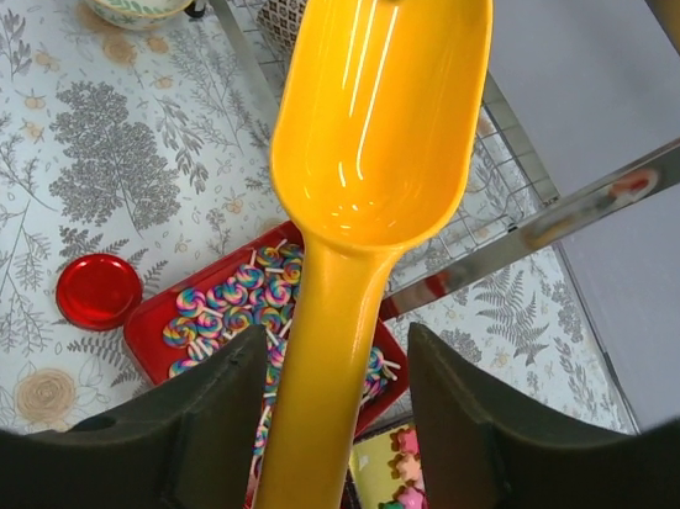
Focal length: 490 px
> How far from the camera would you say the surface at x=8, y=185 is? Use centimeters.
Roughly 40.0 centimeters.
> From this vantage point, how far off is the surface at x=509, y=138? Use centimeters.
The surface at x=509, y=138 sits about 60.3 centimeters away.
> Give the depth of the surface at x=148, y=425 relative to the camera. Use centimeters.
Roughly 7.2 centimeters.
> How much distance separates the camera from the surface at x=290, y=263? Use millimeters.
Estimated at 462 millimeters.
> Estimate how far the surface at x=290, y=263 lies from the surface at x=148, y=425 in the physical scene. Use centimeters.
The distance is about 39.1 centimeters.
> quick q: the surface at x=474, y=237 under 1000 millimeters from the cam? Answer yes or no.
Yes.
